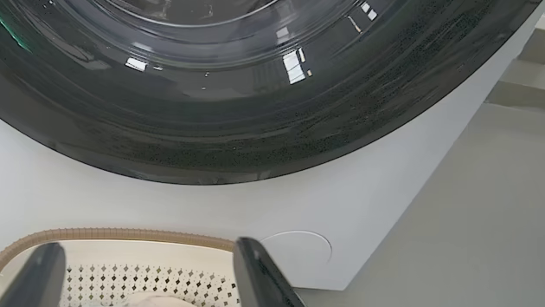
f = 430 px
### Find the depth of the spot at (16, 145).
It's about 13.9 inches away.

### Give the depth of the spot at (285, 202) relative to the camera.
Maybe 18.8 inches.

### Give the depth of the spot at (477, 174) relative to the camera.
Estimated at 40.3 inches.

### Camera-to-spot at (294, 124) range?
Roughly 14.4 inches.

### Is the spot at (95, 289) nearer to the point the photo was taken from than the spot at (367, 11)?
nope

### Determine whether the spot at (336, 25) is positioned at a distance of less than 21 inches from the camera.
yep

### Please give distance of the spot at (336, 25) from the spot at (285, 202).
About 7.8 inches.

